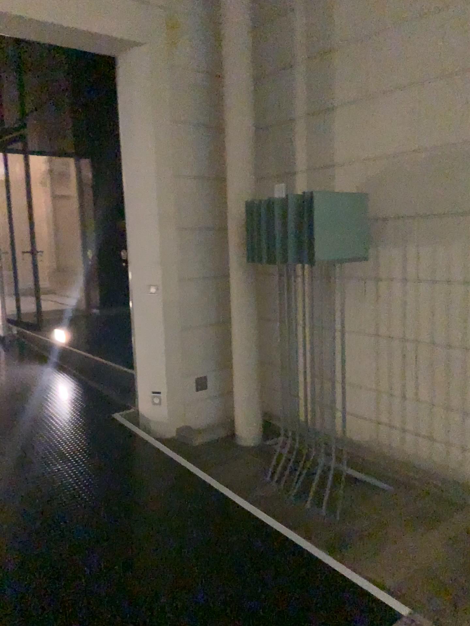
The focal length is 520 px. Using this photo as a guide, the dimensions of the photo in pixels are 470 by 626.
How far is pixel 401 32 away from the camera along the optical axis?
323 centimetres

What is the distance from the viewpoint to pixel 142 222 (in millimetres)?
3988

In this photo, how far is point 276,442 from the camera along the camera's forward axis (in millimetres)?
3678

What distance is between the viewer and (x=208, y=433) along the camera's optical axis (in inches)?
169

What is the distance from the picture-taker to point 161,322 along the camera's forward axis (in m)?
4.08

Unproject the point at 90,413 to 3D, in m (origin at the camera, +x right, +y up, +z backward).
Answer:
(-1.17, -0.87, -4.24)

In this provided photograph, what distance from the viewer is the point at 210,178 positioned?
4.28 meters

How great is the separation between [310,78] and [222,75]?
2.42 ft

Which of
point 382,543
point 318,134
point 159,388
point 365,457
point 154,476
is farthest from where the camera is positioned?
point 159,388

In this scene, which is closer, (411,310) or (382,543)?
(382,543)

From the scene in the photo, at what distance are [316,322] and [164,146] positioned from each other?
1.84m

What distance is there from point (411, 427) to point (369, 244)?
1263 mm

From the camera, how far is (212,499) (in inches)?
118

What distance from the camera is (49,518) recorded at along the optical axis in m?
2.78

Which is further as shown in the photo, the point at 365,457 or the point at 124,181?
the point at 124,181

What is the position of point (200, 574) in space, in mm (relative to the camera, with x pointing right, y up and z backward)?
(-150, -1210, -2344)

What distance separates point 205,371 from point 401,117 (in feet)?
7.99

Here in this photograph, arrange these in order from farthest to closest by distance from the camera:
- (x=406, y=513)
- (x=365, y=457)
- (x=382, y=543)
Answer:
(x=365, y=457) > (x=406, y=513) > (x=382, y=543)

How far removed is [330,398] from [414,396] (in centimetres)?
62

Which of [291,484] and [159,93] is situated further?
[159,93]

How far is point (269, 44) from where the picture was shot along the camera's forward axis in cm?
411

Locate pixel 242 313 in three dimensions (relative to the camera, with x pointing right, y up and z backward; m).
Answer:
(0.06, -0.05, -3.82)

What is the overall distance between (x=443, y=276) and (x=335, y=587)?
74.0 inches
